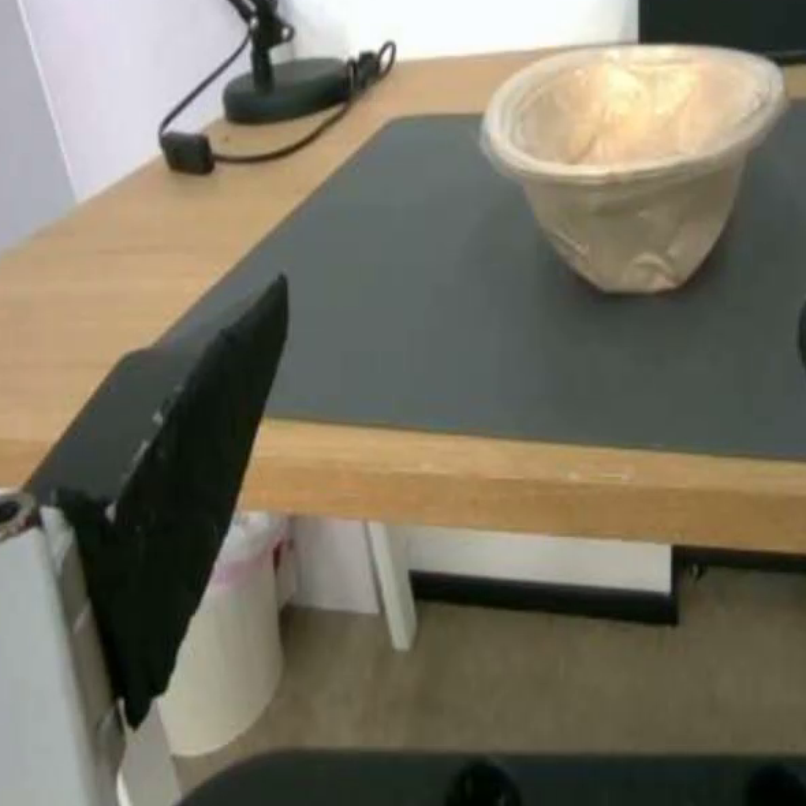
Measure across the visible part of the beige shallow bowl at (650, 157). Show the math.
Real size ≈ 13.5 cm
Opposite edges: (505, 82), (734, 200)
Size in the image = √((734 - 505)² + (200 - 82)²) = 258 px
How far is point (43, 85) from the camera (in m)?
0.989
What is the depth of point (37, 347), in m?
0.386
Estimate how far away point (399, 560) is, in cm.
120.7
